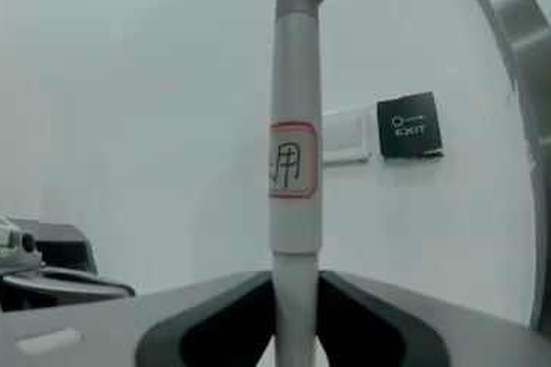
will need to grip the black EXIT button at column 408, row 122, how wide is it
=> 8.8cm.
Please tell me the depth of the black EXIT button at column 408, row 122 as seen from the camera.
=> 32.3cm.
